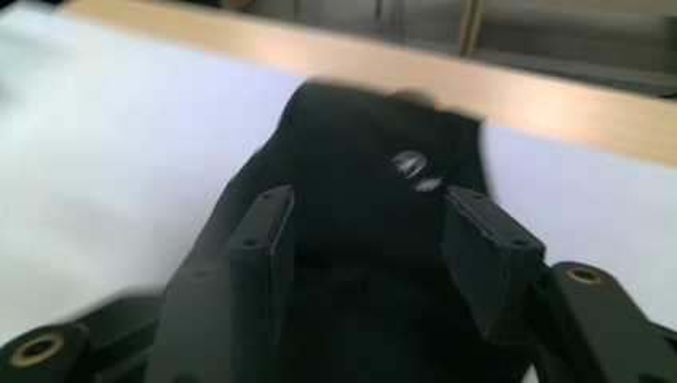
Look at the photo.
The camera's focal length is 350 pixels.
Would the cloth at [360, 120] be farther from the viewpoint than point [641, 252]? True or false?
true
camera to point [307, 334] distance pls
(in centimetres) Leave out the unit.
17.2
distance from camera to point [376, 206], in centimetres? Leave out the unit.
22.1
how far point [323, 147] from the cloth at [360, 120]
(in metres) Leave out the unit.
0.037
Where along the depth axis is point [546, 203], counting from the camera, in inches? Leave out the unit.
8.4
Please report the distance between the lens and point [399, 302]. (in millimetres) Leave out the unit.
173
